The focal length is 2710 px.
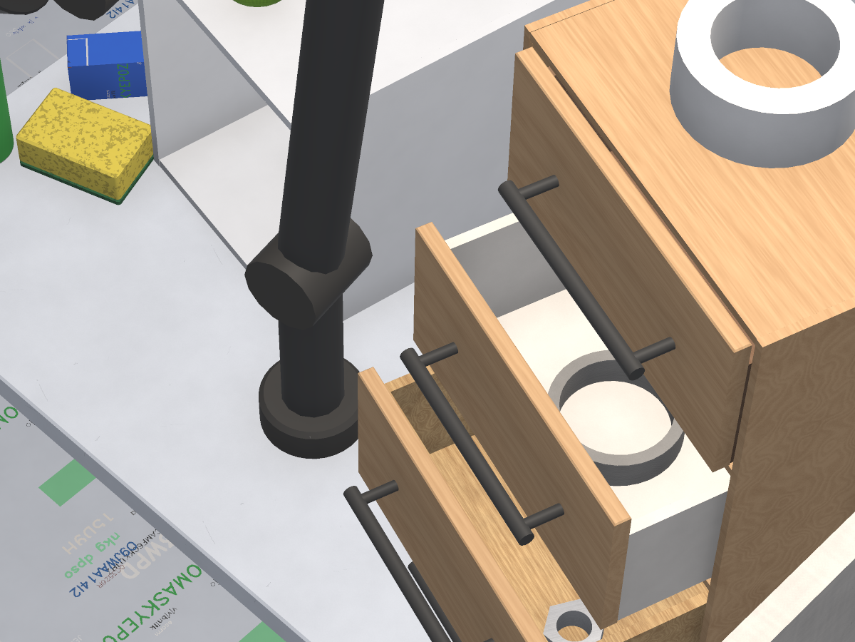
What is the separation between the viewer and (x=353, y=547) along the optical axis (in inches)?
80.99

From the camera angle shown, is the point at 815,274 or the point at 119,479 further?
the point at 119,479

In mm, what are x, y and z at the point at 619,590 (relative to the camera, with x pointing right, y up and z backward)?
(119, -166, -1673)

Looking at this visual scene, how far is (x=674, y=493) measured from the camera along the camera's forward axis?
176.3cm

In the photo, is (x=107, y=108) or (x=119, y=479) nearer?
(x=119, y=479)

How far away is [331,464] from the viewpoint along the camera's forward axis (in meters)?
2.102

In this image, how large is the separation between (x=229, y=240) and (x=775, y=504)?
2.280 ft

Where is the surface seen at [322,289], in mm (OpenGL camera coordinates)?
(-75, 23, -1941)

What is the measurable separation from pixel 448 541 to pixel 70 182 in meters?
0.626

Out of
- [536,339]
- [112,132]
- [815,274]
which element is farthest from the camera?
[112,132]

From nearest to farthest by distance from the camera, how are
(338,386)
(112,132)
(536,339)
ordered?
1. (536,339)
2. (338,386)
3. (112,132)

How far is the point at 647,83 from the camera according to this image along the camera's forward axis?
1.626 metres

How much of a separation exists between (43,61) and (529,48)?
1.678 meters

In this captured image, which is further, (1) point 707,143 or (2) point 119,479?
(2) point 119,479

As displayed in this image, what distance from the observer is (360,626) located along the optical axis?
2016mm

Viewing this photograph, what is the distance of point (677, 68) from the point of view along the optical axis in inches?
62.56

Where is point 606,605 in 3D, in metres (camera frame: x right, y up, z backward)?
(0.111, -0.177, -1.681)

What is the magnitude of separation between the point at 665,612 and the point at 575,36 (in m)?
0.381

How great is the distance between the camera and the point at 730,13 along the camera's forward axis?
161.0 centimetres

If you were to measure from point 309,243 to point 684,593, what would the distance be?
0.358 m

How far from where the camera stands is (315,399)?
206.7 centimetres

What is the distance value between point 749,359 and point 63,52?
1.848 m

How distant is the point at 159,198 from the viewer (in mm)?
2259
